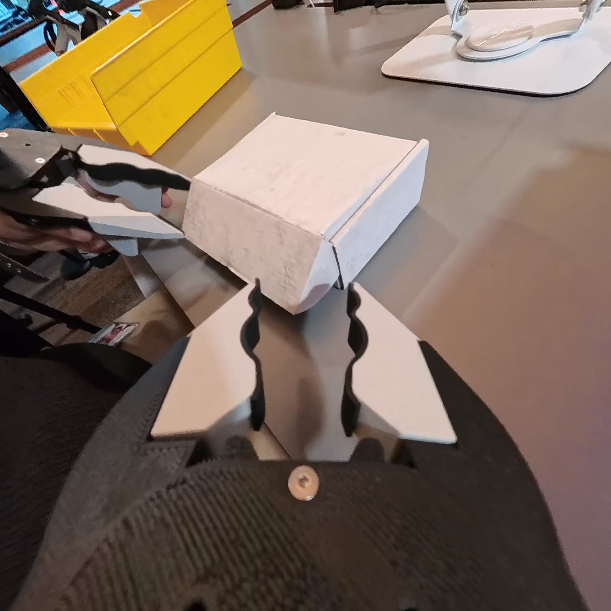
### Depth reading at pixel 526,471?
56 millimetres

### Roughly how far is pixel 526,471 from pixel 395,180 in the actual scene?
160 millimetres

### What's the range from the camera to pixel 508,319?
159 millimetres

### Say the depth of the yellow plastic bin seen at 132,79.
336 millimetres

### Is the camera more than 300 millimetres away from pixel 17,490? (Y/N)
N

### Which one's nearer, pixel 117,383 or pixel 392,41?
Pixel 117,383

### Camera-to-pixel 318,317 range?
192 millimetres

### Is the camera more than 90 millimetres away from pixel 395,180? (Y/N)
Y

